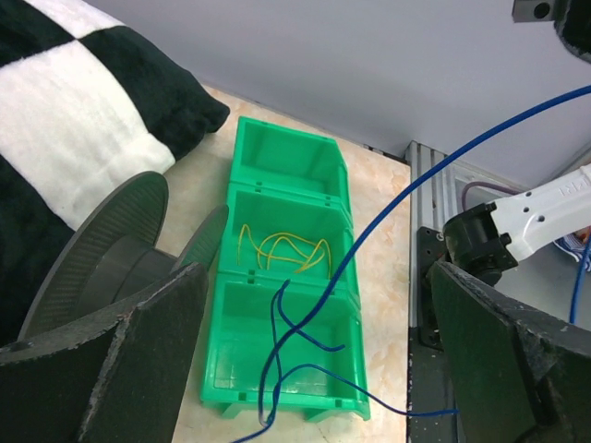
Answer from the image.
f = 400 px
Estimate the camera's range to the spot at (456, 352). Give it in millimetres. 119mm
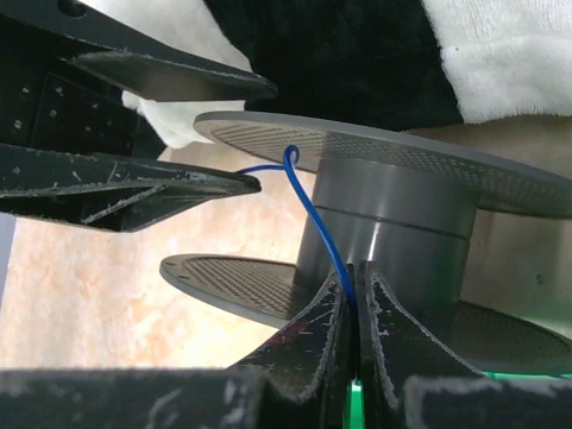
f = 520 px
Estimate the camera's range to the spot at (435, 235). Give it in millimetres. 218mm
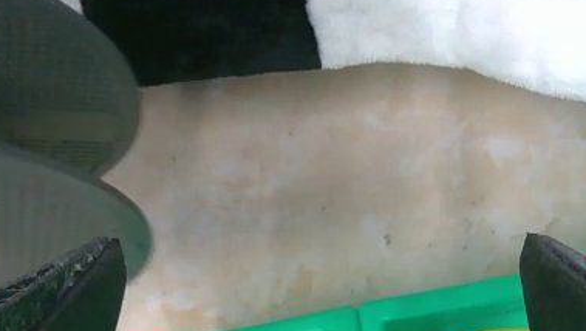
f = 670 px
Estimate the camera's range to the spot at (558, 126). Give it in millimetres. 375mm
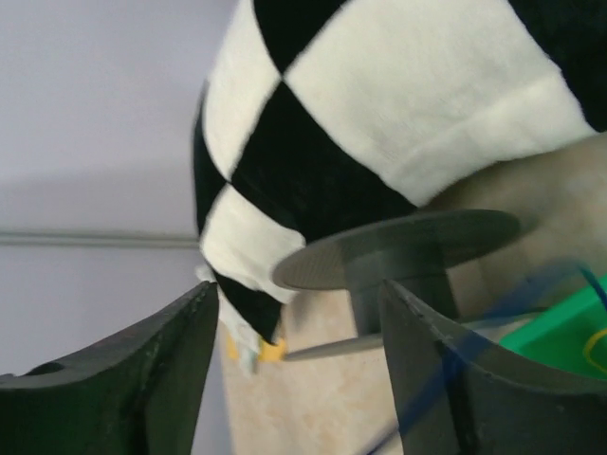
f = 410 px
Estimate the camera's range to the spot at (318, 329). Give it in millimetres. 600mm
